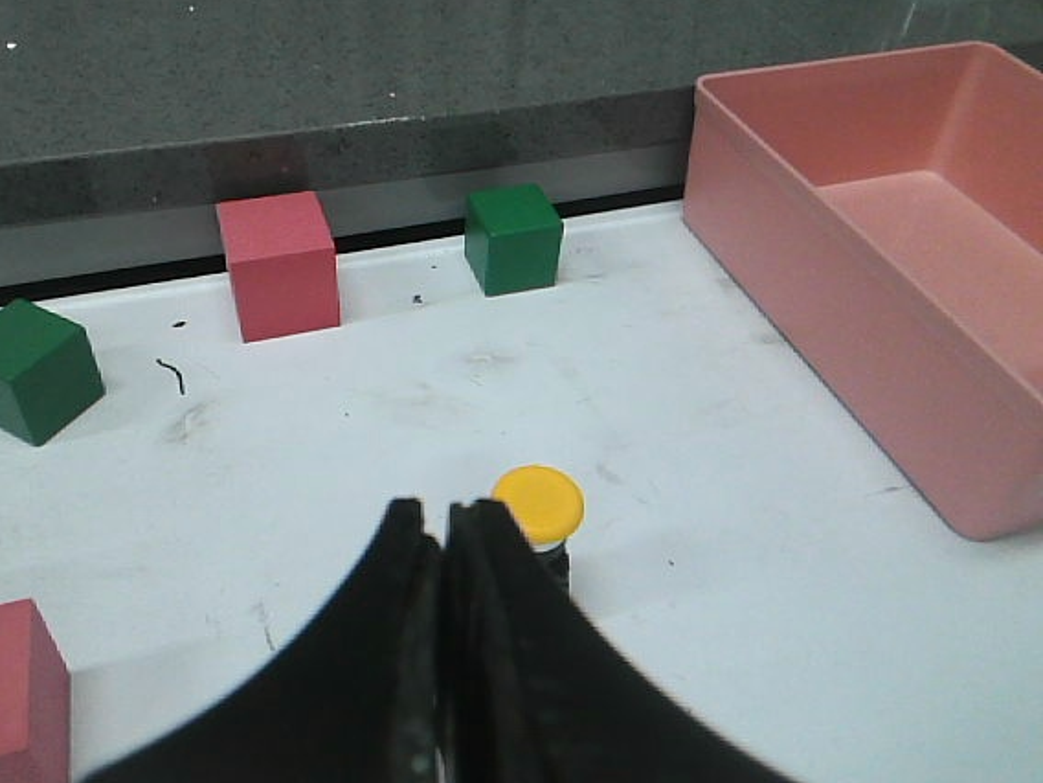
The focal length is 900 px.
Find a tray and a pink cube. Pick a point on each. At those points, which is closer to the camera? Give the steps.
Tray: at (897, 272), depth ≈ 44.2 cm
Pink cube: at (281, 265), depth ≈ 50.8 cm
Depths: 44.2 < 50.8
Closer to the camera: tray
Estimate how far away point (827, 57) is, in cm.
63.5
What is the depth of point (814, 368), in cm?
52.9
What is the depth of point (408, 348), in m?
0.540
